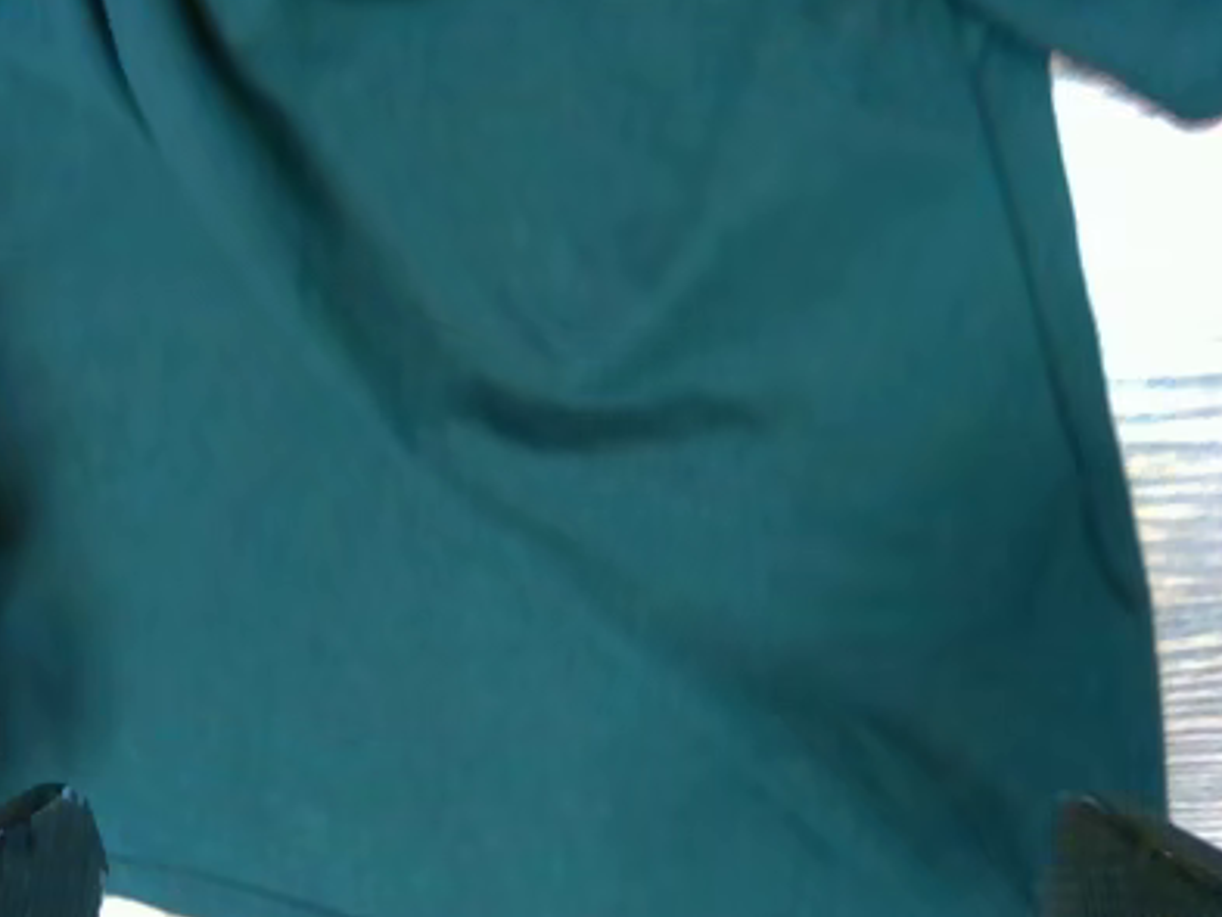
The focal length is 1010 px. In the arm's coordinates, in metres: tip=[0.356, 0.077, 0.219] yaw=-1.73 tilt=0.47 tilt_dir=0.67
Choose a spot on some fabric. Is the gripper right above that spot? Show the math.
Fabric: at (561, 613)
Spot straight below the gripper: (836, 508)
Gap right in the image ≈ -0.090 m
Gap up in the image ≈ -0.042 m
Image right, in the arm's axes = (cos(yaw), sin(yaw)) = (cos(-1.73), sin(-1.73)) = (-0.159, -0.987)
Image up, in the arm's axes = (-sin(yaw), cos(yaw)) = (0.987, -0.159)
Move = gap right × image right + gap up × image up = -0.090 × (-0.159, -0.987) + (-0.042) × (0.987, -0.159) = (-0.027, 0.096) m
Target = tip + move = (0.356, 0.077) + (-0.027, 0.096) = (0.329, 0.173) m
Length of the move = √((-0.027)² + 0.096²) = 0.100 m
Lined up (within 0.02 m)? 0.100 ≥ 0.02, so no
